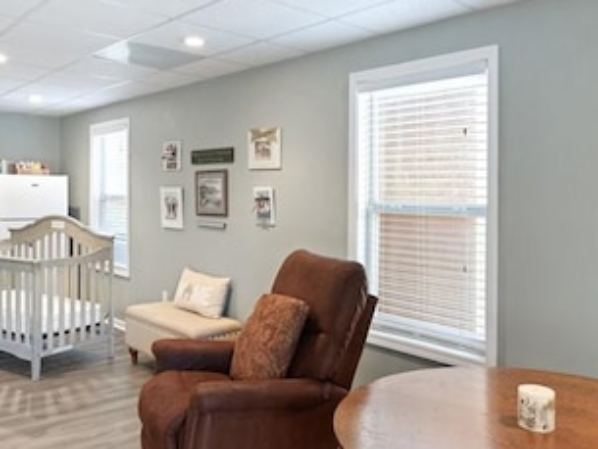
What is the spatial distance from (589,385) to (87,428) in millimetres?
2873

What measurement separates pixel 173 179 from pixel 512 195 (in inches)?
129

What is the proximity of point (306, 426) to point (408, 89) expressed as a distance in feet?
6.76

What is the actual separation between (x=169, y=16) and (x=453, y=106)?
1700 millimetres

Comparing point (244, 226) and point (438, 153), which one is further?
point (244, 226)

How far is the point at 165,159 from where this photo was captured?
535 centimetres

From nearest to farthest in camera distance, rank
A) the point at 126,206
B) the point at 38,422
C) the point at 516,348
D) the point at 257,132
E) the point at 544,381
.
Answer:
the point at 544,381 → the point at 516,348 → the point at 38,422 → the point at 257,132 → the point at 126,206

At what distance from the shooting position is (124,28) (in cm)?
337

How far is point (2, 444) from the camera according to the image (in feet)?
10.8

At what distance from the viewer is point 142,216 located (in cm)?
572

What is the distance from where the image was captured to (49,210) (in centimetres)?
643

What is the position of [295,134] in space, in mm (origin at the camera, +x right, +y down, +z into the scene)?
(-34, -665, 4129)

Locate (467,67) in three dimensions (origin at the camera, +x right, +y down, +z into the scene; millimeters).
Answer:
(930, -873, 3145)

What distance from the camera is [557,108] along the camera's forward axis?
9.14 feet

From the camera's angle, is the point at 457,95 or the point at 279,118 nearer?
the point at 457,95

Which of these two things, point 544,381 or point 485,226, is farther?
point 485,226

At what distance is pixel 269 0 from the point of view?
2.91 metres

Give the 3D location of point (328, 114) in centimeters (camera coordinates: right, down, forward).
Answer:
(20, -76, 389)

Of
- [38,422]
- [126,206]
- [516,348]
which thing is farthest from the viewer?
[126,206]

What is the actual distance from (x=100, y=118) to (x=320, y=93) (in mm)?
3386

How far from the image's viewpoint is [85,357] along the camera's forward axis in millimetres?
5143

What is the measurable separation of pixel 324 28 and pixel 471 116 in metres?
1.02

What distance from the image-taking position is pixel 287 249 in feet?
13.8
